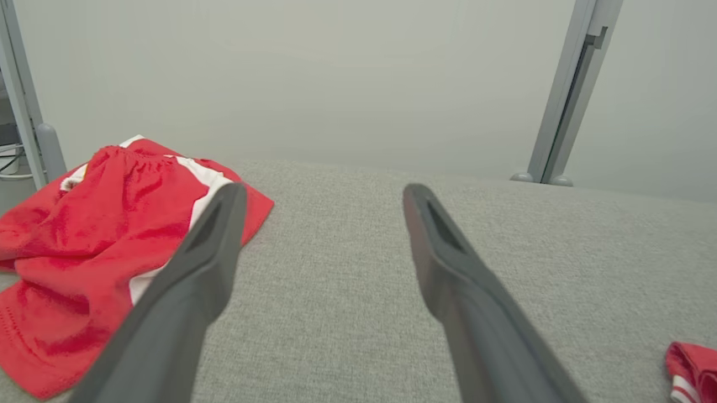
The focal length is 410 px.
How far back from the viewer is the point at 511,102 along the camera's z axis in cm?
69.1

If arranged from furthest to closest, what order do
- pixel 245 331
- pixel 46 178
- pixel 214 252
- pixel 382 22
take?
pixel 46 178, pixel 382 22, pixel 245 331, pixel 214 252

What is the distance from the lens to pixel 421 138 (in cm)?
74.2

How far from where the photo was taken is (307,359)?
24.2 cm

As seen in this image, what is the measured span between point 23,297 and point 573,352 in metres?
0.34

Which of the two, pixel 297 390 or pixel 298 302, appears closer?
pixel 297 390

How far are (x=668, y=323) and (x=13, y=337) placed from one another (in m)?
0.41

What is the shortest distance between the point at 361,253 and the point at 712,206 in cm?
39.8

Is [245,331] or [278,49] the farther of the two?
[278,49]

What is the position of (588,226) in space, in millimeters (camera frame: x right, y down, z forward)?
(207, 22, 381)

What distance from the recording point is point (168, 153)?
0.40m

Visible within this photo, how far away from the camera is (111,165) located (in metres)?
0.32

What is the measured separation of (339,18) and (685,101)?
1.892 ft

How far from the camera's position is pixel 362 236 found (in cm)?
34.4

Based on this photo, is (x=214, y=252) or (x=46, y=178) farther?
(x=46, y=178)

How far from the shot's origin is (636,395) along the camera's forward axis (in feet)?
0.77

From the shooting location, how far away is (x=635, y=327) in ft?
0.90

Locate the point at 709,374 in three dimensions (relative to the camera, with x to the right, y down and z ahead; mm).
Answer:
(176, 87, 214)

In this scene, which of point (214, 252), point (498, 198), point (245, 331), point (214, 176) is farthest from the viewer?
point (498, 198)

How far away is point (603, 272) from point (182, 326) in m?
0.33

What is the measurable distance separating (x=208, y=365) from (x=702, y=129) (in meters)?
0.82

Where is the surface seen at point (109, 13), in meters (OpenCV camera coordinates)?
(-0.444, -0.336, 0.678)

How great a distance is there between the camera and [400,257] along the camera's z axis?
1.059ft
